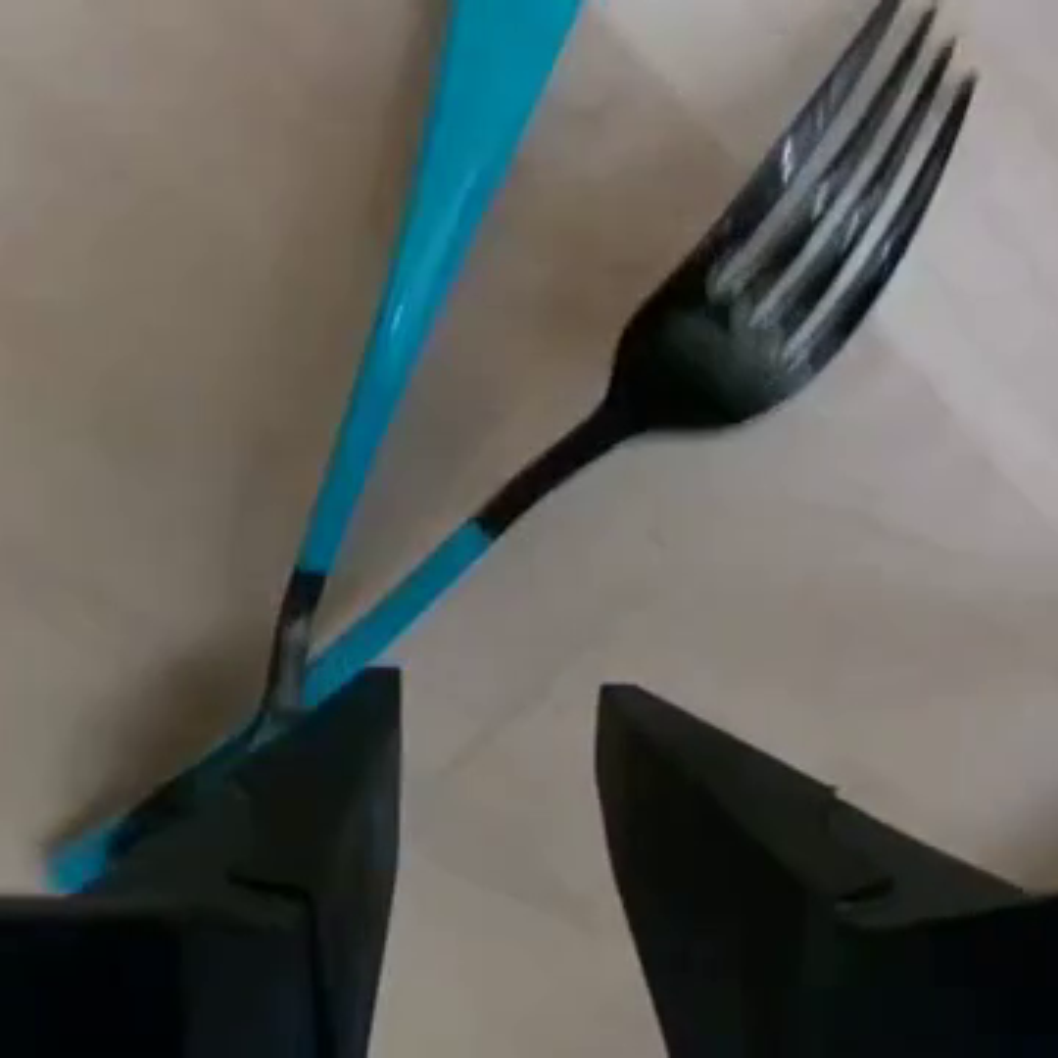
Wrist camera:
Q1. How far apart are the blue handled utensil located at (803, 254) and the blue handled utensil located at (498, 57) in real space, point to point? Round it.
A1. 4 cm

